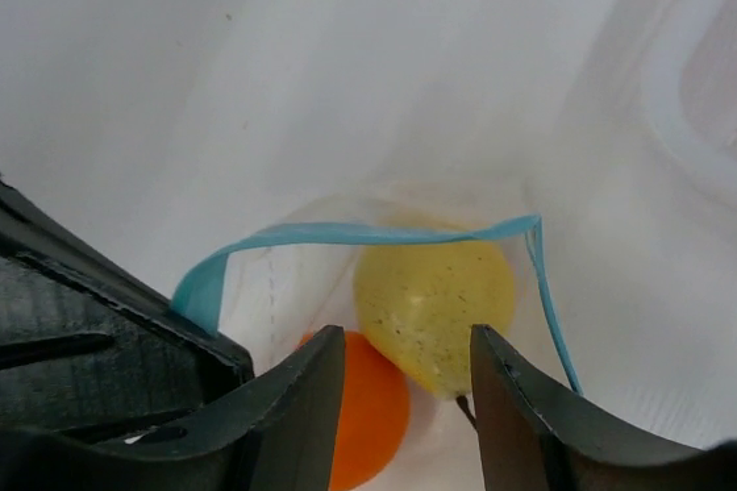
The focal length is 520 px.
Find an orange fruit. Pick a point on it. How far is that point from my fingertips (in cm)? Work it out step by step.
Where the fingertips would meet: pixel (405, 335), depth: about 14.9 cm
Orange fruit: pixel (375, 392), depth: about 24.0 cm
Forward = object depth - fingertip depth = 24.0 - 14.9 = 9.1 cm
Right of the fingertips: about -1.6 cm
Down from the fingertips: about 3.9 cm
Straight-line distance = sqrt(forward^2 + right^2 + down^2) = sqrt(9.1^2 + (-1.6)^2 + 3.9^2) = 10.0 cm
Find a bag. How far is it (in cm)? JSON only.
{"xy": [440, 246], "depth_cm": 23.1}
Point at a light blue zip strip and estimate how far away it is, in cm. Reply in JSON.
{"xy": [198, 299], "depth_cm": 12.7}
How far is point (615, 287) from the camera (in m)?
0.268
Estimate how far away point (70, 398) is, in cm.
11.4
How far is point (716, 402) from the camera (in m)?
0.249
